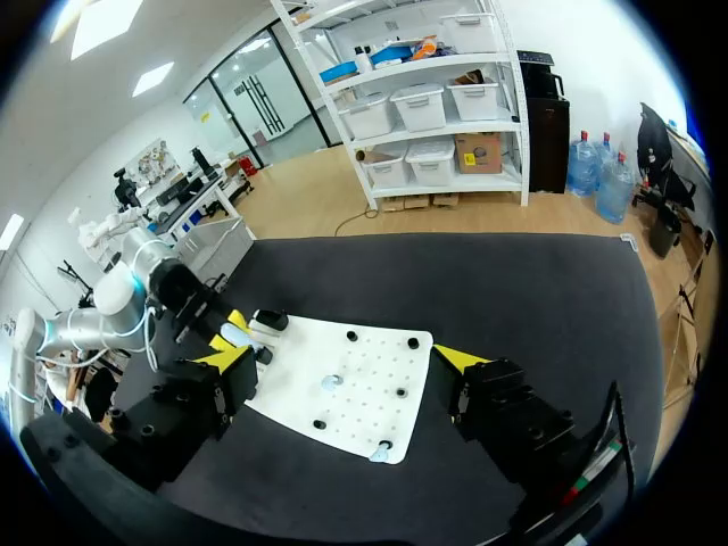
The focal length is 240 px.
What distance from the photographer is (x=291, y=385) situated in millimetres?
283

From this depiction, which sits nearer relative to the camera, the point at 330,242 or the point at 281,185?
the point at 330,242

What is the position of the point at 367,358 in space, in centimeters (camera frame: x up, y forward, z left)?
(-11.2, 27.4, -2.1)

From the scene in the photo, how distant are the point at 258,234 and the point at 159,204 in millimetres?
1103

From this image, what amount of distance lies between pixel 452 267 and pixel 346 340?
0.586ft

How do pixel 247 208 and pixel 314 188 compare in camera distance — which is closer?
pixel 314 188

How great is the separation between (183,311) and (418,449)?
35.6cm

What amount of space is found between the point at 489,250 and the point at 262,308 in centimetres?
39.3

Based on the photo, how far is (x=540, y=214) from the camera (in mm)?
1170

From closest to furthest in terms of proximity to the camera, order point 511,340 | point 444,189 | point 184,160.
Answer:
point 511,340, point 444,189, point 184,160

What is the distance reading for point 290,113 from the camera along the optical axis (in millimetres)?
3150

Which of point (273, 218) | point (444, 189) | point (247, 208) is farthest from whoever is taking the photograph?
point (247, 208)

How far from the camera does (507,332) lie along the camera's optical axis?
0.23 m

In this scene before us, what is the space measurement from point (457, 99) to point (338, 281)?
1279 mm

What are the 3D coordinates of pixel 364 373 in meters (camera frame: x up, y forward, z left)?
(-0.127, 0.263, -0.017)

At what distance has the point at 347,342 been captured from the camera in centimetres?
30.0

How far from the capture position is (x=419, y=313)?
0.30m

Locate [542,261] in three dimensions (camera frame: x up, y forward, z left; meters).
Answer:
(0.006, 0.262, -0.272)

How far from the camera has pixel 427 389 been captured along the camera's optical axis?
227 millimetres

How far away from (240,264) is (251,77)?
390.6cm

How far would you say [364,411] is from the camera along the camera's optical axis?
0.23 metres

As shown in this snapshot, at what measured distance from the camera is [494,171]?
1.33 meters

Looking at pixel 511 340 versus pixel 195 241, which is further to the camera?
pixel 195 241
